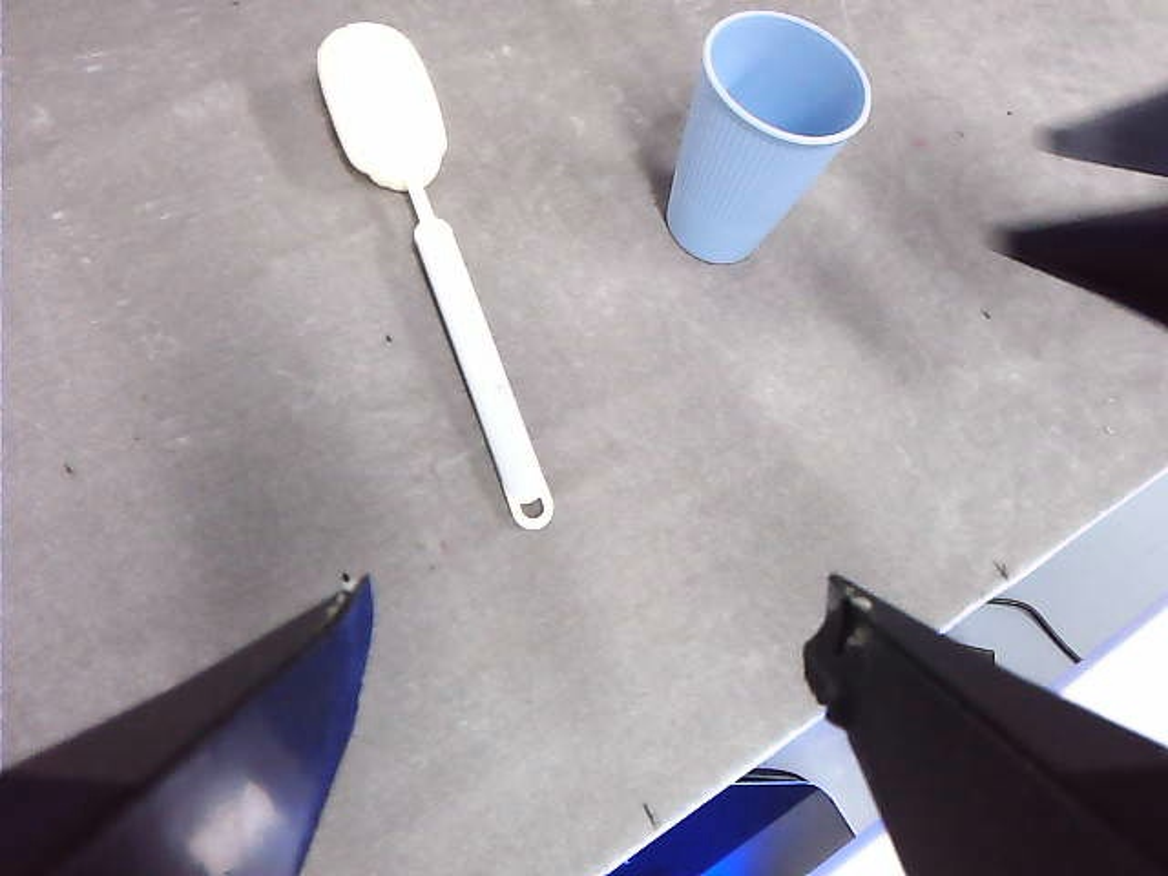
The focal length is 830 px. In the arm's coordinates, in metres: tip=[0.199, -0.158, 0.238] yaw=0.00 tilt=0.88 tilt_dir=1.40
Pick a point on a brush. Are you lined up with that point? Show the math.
Brush: pixel (442, 256)
Going straight down, the gripper lands at: (488, 784)
Error right in the image: about -0.038 m
Error up in the image: about 0.237 m
Image right, in the arm's axes = (cos(yaw), sin(yaw)) = (cos(0.00), sin(0.00)) = (1.000, 0.000)
Image up, in the arm's axes = (-sin(yaw), cos(yaw)) = (0.000, 1.000)
Move = error right * image right + error up * image up = -0.038 * (1.000, 0.000) + 0.237 * (0.000, 1.000) = (-0.038, 0.237) m
Target = tip + move = (0.199, -0.158) + (-0.038, 0.237) = (0.161, 0.079) m
Distance to move = sqrt((-0.038)^2 + 0.237^2) = 0.240 m
Lined up (within 0.02 m)? 0.240 >= 0.02, so no
